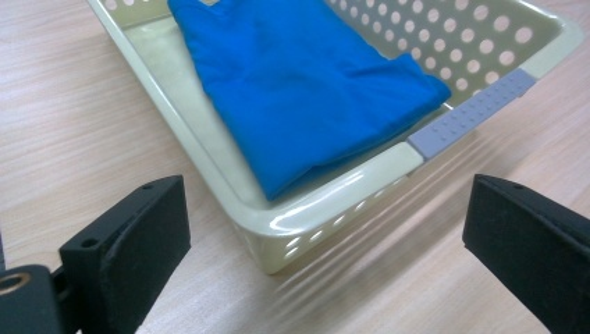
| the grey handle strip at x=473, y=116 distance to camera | 118 mm |
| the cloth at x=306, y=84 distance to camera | 211 mm |
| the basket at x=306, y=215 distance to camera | 89 mm |
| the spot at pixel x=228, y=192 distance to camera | 91 mm |
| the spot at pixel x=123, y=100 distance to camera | 227 mm |
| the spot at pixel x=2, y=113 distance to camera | 213 mm |
